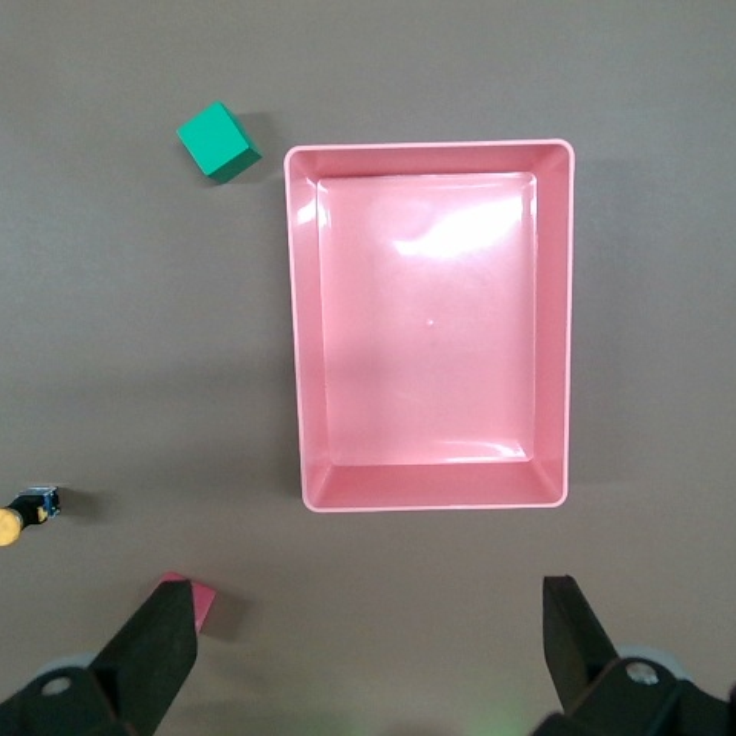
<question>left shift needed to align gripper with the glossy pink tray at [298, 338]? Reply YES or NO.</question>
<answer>YES.</answer>
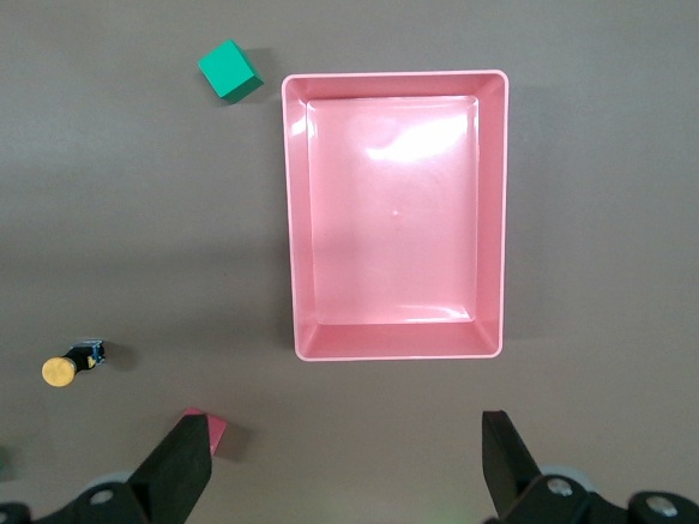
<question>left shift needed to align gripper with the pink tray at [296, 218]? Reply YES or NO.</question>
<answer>YES.</answer>
